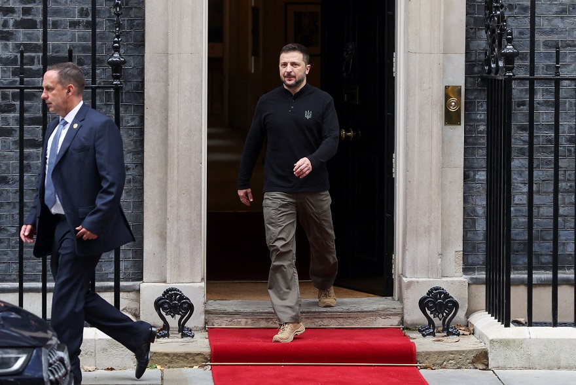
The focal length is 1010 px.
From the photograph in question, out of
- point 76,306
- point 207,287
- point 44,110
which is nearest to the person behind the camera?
point 76,306

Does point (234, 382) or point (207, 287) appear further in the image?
point (207, 287)

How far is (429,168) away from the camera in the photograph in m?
7.19

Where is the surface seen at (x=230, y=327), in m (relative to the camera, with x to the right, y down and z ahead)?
(-0.41, 0.97, 7.20)

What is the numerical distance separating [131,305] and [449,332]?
7.41 feet

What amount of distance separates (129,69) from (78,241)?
6.20 ft

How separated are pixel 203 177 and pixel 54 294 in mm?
1753

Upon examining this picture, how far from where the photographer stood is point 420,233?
7.25 meters

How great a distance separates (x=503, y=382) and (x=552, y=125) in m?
2.06

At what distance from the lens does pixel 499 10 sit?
687 centimetres

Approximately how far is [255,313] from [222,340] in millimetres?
452

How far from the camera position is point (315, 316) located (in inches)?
285

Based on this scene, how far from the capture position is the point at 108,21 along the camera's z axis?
23.2 feet

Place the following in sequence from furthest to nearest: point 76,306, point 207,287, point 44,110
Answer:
point 207,287, point 44,110, point 76,306

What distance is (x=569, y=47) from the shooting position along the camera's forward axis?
741 centimetres

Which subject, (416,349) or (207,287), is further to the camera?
(207,287)

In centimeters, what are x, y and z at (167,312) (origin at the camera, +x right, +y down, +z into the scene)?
(-83, 83, 694)

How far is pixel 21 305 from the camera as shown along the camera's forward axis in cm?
680

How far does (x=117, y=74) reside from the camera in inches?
259

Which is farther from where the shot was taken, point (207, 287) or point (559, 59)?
point (207, 287)

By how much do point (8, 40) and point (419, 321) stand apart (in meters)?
3.52

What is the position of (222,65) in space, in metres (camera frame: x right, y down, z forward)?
(-1.63, -3.14, 24.97)

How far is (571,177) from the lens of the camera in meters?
7.45
